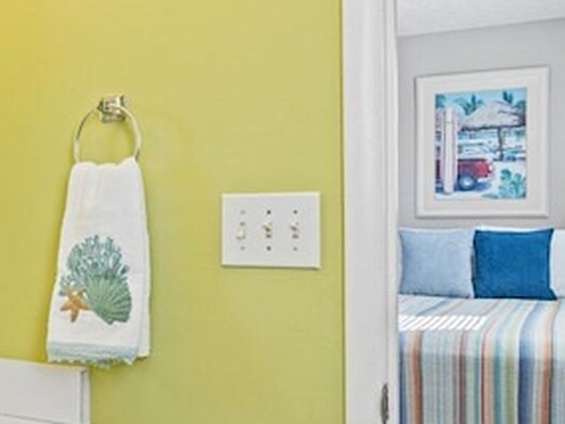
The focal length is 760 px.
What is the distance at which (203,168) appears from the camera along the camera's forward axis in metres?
1.28

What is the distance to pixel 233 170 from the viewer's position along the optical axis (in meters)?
1.26

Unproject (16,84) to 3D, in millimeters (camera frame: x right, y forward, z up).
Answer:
(-502, 1391, 242)

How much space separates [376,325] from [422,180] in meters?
4.34

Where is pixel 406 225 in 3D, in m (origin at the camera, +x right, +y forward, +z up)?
(0.85, 5.56, -0.10)

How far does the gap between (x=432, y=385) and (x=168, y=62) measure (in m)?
2.20

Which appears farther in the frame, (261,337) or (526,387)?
(526,387)

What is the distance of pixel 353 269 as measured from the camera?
1198 mm

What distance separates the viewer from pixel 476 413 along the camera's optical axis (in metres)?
3.08

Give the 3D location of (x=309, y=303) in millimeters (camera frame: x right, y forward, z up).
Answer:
(39, 1222, -145)

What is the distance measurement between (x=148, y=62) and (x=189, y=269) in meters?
0.37

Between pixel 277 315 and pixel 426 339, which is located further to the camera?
pixel 426 339

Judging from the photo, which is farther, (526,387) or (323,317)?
(526,387)

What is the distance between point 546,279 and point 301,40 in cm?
380

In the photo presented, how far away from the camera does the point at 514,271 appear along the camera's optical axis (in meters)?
4.68

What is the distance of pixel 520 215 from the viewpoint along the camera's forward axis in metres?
5.28

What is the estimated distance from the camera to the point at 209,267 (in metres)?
1.27

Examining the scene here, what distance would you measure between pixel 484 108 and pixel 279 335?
4412mm

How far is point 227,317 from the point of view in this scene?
126cm

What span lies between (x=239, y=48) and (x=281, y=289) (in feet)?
1.31

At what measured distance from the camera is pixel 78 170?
129cm
